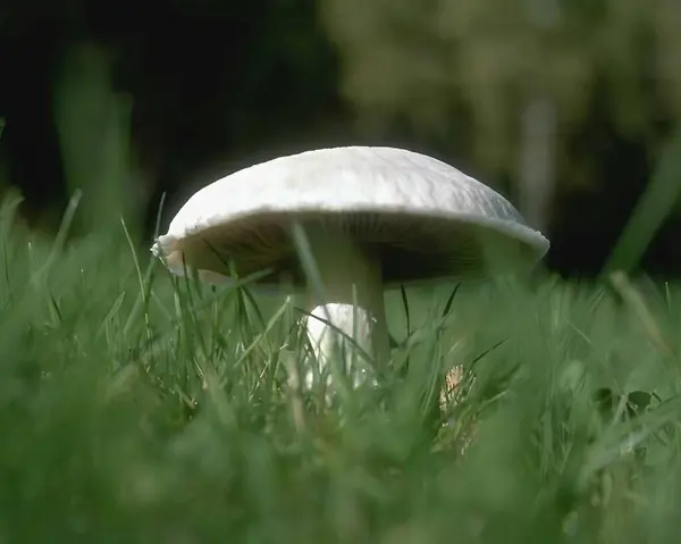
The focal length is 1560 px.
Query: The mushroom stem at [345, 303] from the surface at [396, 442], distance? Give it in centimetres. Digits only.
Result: 12.3
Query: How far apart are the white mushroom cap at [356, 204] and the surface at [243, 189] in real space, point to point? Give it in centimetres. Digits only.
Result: 2.7
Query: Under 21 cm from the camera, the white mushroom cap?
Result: No.
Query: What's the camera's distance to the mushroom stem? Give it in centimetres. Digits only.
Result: 39.3
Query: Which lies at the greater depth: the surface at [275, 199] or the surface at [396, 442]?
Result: surface at [275, 199]
